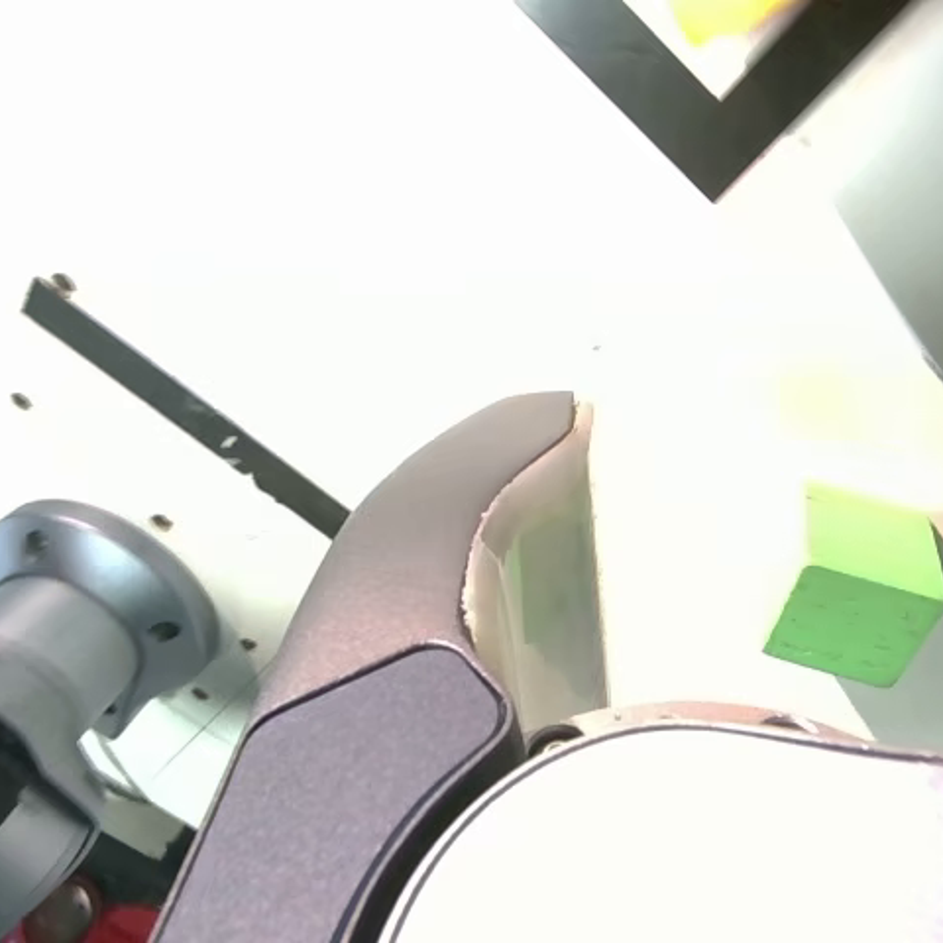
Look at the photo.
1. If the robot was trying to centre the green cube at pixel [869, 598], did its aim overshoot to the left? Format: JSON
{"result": "yes"}
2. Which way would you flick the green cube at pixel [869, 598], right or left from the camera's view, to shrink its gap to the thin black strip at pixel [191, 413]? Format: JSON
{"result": "left"}
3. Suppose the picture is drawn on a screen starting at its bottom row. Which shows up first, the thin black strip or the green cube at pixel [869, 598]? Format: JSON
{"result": "the green cube"}
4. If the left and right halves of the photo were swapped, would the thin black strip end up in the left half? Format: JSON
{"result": "no"}
